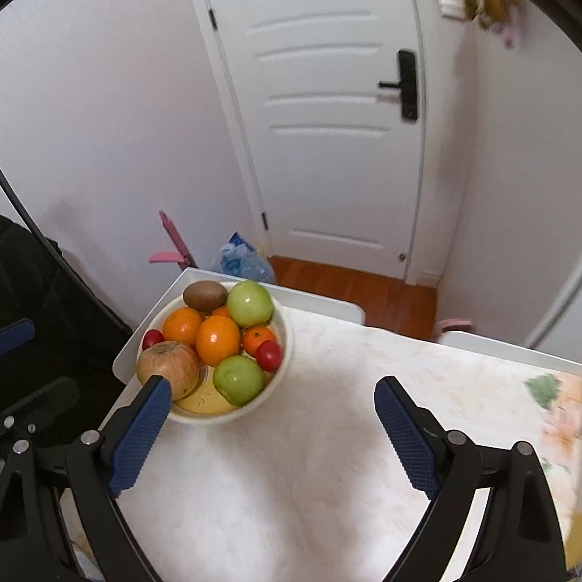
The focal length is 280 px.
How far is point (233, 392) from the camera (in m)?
0.264
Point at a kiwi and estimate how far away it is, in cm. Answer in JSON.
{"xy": [203, 296], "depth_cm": 33.3}
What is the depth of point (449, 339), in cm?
27.2
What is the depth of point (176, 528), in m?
0.206
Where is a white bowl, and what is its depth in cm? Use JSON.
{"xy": [281, 326], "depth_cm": 32.6}
